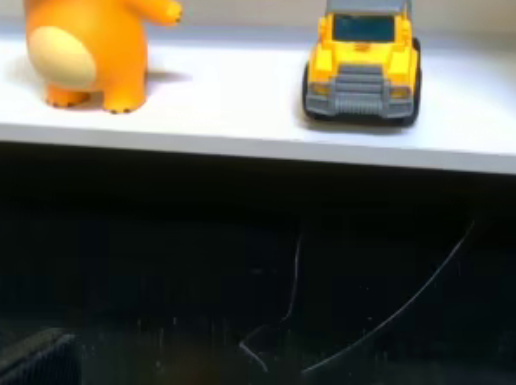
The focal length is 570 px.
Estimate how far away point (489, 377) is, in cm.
28.0
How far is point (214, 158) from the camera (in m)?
0.464
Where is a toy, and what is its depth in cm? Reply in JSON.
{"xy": [360, 84], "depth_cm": 28.6}
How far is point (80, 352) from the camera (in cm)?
29.6
